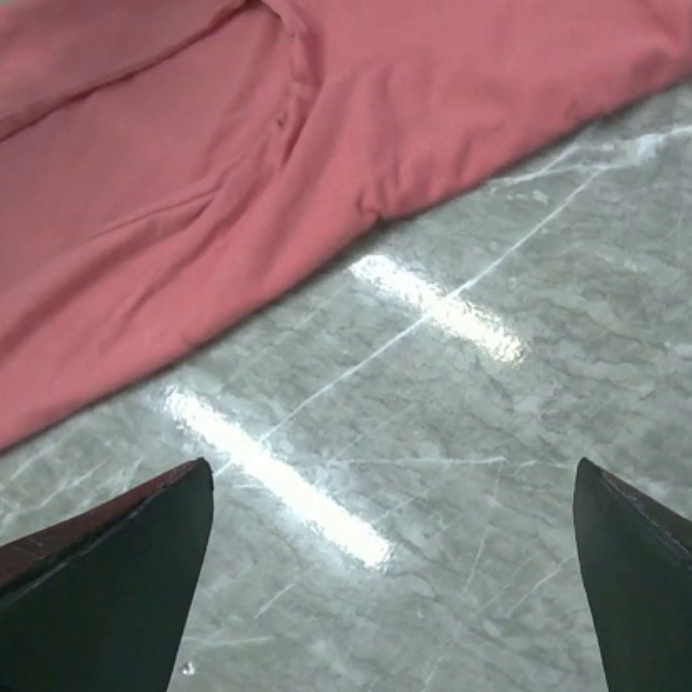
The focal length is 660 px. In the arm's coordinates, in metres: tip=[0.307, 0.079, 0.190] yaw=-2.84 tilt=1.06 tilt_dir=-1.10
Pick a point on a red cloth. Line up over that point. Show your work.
Red cloth: at (105, 175)
Going straight down, the gripper lands at: (515, 489)
Offset right in the picture ≈ -0.255 m
Offset up in the picture ≈ 0.199 m
Picture right, in the arm's axes = (cos(yaw), sin(yaw)) = (cos(-2.84), sin(-2.84)) = (-0.955, -0.297)
Picture up, in the arm's axes = (-sin(yaw), cos(yaw)) = (0.297, -0.955)
Move = offset right × picture right + offset up × picture up = -0.255 × (-0.955, -0.297) + 0.199 × (0.297, -0.955) = (0.303, -0.114) m
Goal = tip + move = (0.307, 0.079) + (0.303, -0.114) = (0.610, -0.035) m
Distance to move = √(0.303² + (-0.114)²) = 0.324 m
Already lined up (within 0.02 m)? 0.324 ≥ 0.02, so no
